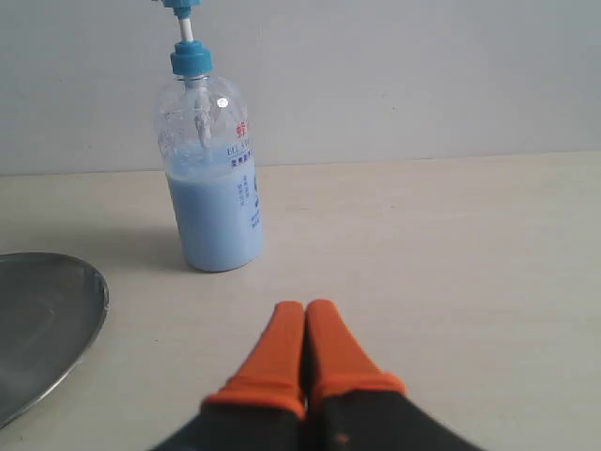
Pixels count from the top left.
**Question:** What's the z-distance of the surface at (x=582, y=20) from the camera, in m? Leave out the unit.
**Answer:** 0.586

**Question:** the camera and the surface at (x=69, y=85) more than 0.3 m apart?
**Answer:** yes

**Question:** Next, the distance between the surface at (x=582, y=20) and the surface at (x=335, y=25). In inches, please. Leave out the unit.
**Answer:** 12.2

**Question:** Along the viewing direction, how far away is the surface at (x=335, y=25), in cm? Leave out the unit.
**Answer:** 60.7

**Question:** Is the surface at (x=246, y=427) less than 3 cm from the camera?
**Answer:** no

